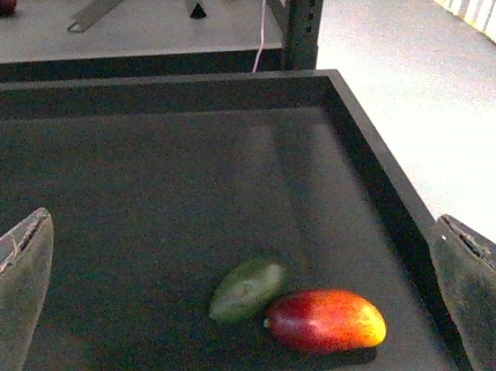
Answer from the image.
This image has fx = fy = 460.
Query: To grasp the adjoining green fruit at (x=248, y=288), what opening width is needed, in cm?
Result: 5.2
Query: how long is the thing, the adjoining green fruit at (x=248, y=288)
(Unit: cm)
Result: 9.2
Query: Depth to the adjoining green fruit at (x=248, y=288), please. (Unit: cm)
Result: 50.0
